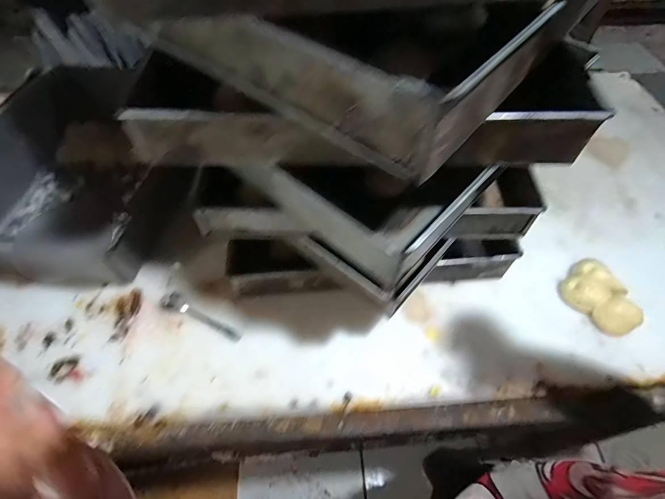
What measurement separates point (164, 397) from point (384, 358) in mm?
284

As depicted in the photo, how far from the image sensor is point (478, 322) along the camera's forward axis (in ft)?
1.774

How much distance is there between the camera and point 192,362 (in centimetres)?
50.2

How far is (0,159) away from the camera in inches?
24.46

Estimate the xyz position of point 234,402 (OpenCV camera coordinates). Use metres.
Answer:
(-0.123, 0.193, 0.479)

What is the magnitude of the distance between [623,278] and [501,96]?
0.459 meters

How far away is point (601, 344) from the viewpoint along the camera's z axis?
52.1cm

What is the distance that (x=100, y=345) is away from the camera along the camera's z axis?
51.4 centimetres

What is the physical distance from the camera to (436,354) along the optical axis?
0.511 metres

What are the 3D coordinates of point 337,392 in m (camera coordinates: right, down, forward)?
(0.007, 0.182, 0.487)

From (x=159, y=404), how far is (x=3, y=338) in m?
0.245

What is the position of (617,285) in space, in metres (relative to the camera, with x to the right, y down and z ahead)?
(0.401, 0.051, 0.536)

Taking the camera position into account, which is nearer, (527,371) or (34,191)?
(527,371)

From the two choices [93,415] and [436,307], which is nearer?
[93,415]

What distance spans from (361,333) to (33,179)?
24.51 inches

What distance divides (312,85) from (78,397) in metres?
0.471

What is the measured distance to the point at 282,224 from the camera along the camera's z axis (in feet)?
1.432

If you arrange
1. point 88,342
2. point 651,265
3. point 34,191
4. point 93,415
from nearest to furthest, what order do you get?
point 93,415 → point 88,342 → point 651,265 → point 34,191

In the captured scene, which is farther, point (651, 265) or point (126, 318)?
point (651, 265)

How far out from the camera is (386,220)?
1.389ft

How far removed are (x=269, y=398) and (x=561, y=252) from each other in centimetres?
50.1

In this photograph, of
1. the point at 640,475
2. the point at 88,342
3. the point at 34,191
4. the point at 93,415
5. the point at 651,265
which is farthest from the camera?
the point at 34,191

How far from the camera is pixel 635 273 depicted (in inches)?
23.09
